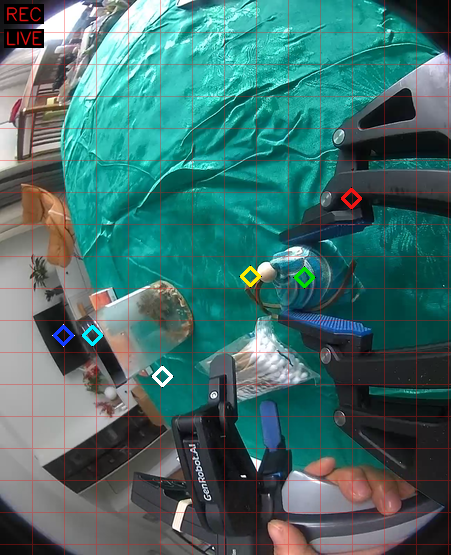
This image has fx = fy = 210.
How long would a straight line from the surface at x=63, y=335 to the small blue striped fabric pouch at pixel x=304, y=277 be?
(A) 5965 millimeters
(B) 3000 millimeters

B

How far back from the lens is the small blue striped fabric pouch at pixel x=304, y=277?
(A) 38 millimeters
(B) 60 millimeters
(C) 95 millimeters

C

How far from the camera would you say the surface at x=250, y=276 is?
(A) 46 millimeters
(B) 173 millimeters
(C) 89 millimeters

B

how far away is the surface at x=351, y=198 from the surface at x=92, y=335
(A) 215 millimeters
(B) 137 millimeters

A

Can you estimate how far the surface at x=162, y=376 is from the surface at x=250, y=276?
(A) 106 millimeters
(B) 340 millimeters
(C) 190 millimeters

B

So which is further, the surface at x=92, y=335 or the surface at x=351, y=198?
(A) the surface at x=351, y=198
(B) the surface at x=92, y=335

B

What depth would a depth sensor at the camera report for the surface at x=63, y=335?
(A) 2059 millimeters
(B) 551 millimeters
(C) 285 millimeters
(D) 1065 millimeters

A

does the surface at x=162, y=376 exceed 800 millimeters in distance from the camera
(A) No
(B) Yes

A

